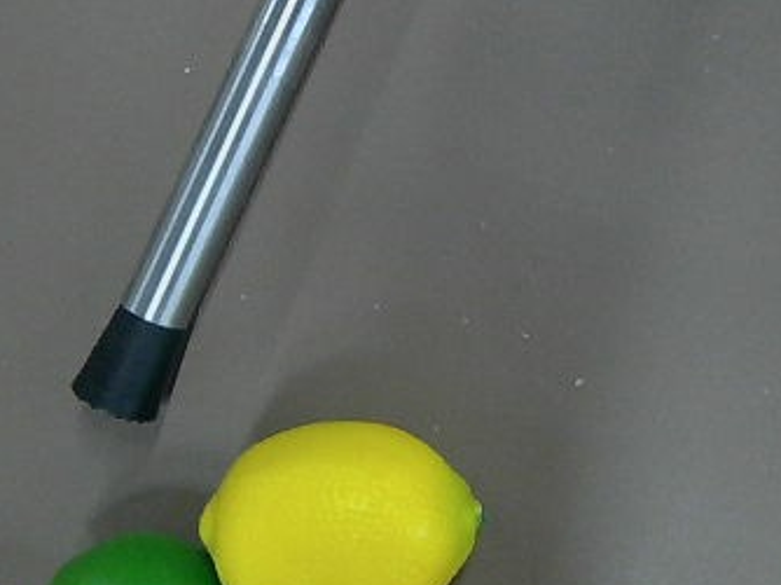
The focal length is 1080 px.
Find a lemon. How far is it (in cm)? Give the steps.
Location: (337, 522)
Opposite edges: (223, 584), (453, 469)
Size in the image = √((453 - 223)² + (584 - 469)²) = 257 px
Physical size ≈ 8.0 cm
Distance = focal length · physical size / size in the image = 1080 · 8.0 / 257 = 33.6 cm
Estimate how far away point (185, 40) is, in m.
0.410
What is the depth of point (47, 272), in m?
0.411
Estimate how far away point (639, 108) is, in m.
0.386
